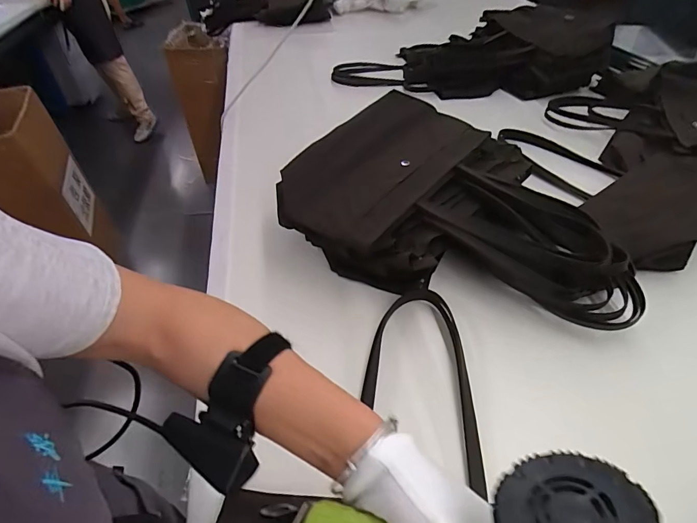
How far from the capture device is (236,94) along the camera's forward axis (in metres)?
1.141

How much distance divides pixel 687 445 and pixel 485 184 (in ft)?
1.599

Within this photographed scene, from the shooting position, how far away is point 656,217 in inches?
26.37

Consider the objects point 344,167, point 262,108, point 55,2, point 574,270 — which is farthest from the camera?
point 55,2

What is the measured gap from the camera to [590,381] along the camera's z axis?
62.1 cm

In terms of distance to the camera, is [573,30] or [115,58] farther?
[115,58]

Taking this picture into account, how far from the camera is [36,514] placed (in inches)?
7.96

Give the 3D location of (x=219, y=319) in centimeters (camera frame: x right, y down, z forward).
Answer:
(-9.7, 4.4, 31.9)

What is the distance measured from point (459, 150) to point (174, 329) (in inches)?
23.63

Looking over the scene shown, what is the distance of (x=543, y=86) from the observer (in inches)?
46.60

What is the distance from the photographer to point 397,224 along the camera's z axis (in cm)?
62.2

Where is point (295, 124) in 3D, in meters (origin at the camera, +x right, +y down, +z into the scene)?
(-0.149, -0.392, 1.186)

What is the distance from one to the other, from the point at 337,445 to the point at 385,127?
615mm

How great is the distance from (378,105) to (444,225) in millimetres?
298

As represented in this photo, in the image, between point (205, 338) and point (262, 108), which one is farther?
point (262, 108)

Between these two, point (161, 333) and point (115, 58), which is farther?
point (115, 58)

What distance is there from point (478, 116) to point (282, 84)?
0.564 metres

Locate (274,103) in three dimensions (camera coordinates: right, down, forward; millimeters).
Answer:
(-201, -434, 1140)

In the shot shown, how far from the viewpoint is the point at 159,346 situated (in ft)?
1.028

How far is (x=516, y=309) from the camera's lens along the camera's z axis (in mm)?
649

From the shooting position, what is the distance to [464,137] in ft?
2.544

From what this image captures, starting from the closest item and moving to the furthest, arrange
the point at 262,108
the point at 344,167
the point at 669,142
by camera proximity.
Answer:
1. the point at 344,167
2. the point at 669,142
3. the point at 262,108

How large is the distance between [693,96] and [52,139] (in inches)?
77.36
